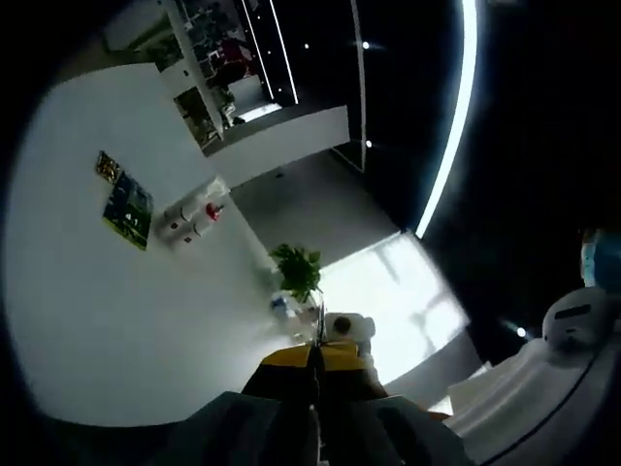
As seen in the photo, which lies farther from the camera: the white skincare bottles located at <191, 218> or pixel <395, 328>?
Pixel <395, 328>.
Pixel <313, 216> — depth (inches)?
121.8 inches.
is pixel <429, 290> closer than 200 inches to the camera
Yes.
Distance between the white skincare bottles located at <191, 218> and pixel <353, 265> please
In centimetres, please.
248.4 centimetres.
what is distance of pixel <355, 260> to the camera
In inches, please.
108.6 inches.
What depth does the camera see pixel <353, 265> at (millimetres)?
2734 millimetres.
